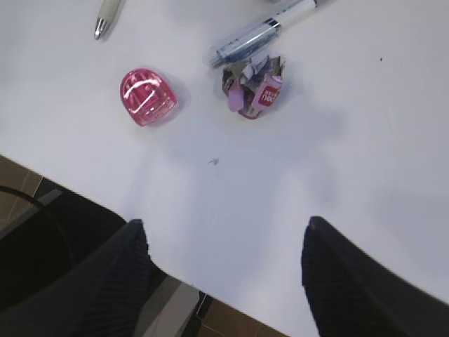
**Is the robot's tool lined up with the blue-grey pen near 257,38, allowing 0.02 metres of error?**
no

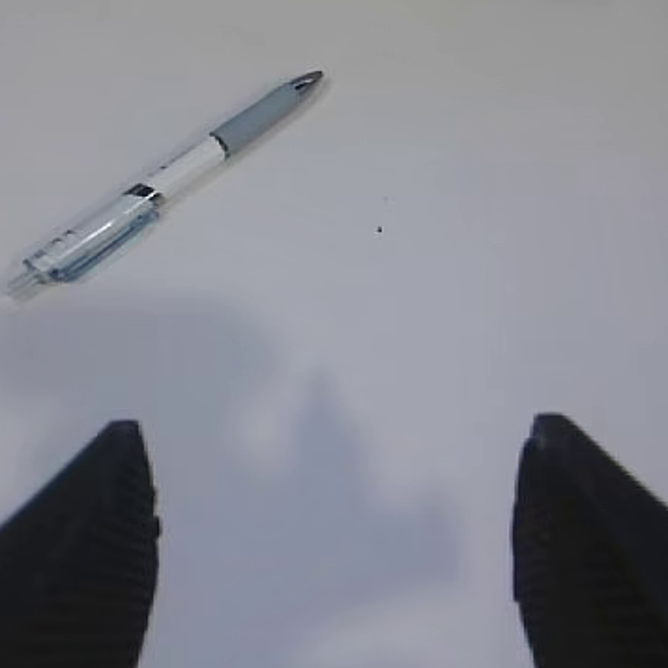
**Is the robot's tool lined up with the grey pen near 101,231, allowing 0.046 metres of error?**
no

